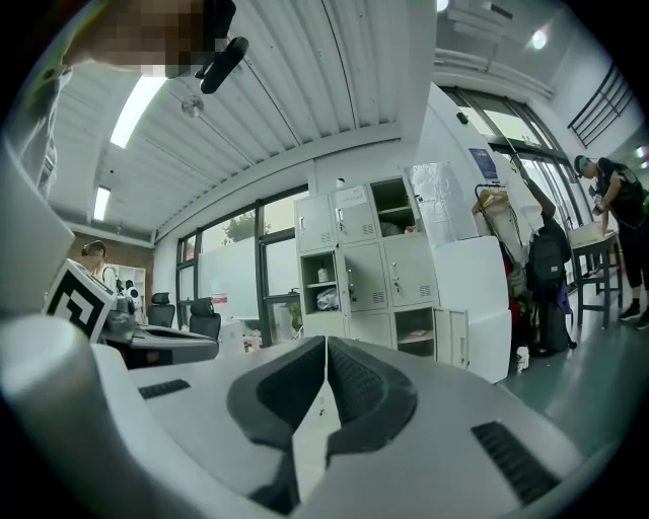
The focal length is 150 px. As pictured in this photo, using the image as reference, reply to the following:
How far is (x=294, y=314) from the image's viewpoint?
1.908 meters

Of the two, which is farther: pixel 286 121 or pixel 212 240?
pixel 212 240

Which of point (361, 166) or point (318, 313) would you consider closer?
point (318, 313)

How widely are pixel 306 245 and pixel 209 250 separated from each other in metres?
2.659

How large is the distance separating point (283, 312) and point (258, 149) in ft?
7.251

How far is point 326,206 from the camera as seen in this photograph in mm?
1119

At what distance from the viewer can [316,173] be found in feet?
5.752

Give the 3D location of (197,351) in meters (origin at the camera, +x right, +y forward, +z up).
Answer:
(-0.149, 0.132, -0.105)

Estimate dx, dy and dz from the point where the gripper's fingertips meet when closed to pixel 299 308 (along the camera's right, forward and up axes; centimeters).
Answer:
(-32.2, 178.6, -55.4)

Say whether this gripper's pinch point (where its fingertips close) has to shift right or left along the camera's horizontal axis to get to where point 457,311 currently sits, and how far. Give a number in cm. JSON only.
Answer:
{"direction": "right", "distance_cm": 68.2}

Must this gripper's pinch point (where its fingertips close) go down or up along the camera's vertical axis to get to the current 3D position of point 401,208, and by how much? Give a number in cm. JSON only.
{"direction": "up", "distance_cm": 43.2}

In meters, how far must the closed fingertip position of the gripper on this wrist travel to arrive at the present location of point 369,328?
0.927

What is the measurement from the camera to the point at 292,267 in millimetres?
1961

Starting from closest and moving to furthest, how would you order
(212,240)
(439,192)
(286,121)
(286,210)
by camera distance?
(439,192)
(286,121)
(286,210)
(212,240)

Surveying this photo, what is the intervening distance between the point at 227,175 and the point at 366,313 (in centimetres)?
267.2

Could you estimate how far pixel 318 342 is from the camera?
0.340 feet

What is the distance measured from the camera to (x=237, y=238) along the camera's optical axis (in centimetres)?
241.4

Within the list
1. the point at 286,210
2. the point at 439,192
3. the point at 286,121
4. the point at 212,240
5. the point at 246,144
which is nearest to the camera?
the point at 439,192

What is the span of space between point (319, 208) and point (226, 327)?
60.67 inches

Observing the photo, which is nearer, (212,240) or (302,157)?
(302,157)

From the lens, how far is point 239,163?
1.819m

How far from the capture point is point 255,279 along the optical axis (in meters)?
2.137

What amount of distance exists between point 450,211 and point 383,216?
0.508 meters

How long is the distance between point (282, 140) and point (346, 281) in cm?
195.0

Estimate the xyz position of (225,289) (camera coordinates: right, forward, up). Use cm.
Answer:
(-113.5, 155.2, -32.1)

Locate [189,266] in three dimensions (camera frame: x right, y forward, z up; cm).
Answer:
(-295.6, 268.2, -10.6)

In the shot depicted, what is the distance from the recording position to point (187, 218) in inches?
95.02
